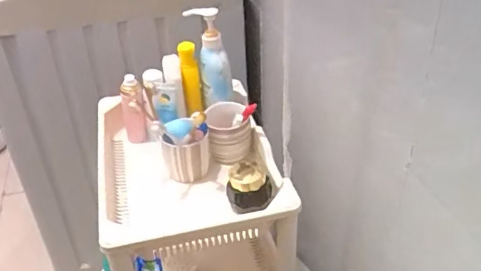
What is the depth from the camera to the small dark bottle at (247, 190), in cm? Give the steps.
Opposite edges: (249, 161), (249, 212)
Actual size across the view ≈ 8.2 cm
Size in the image = 212 - 161 = 51 px
Focal length ≈ 480 px
Depth = focal length * actual size / size in the image = 480 * 8.2 / 51 = 77.2 cm
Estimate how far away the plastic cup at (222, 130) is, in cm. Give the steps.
Opposite edges: (228, 101), (228, 165)
Actual size across the view ≈ 11.5 cm
Size in the image = 165 - 101 = 64 px
Depth = focal length * actual size / size in the image = 480 * 11.5 / 64 = 86.2 cm
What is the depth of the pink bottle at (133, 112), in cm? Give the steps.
Opposite edges: (128, 73), (138, 143)
Actual size across the view ≈ 13.2 cm
Size in the image = sqrt((138 - 128)^2 + (143 - 73)^2) = 71 px
Depth = focal length * actual size / size in the image = 480 * 13.2 / 71 = 89.2 cm
